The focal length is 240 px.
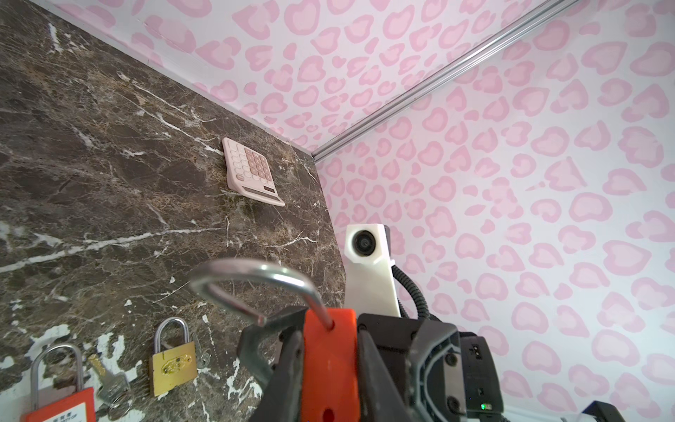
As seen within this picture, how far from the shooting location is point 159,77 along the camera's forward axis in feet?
1.378

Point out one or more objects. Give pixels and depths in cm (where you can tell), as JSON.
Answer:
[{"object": "brass lock", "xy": [171, 368], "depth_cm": 27.0}, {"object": "shackle", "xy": [256, 270]}, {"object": "orange lock", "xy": [329, 358], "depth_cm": 8.6}, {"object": "table", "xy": [91, 183], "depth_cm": 28.2}, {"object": "key", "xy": [109, 383], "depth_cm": 23.4}]

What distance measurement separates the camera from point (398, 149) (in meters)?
0.776

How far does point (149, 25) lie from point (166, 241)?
34.0 centimetres

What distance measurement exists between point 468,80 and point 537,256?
483 mm

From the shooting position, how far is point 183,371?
0.278 metres

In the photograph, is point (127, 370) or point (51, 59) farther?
point (51, 59)

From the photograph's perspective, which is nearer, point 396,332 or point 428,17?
point 396,332

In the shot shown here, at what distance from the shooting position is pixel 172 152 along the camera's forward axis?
1.267ft

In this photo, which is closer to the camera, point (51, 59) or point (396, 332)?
point (396, 332)

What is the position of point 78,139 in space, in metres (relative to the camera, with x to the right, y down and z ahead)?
(-0.303, -0.081, 0.287)

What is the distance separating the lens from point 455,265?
0.675m

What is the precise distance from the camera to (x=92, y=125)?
0.305m

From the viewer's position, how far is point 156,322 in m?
0.287

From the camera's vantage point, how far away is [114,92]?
0.342m

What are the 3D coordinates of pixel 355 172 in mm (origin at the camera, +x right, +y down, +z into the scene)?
(97, -127, 847)

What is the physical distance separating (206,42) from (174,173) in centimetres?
24.8

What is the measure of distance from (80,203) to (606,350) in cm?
97.6
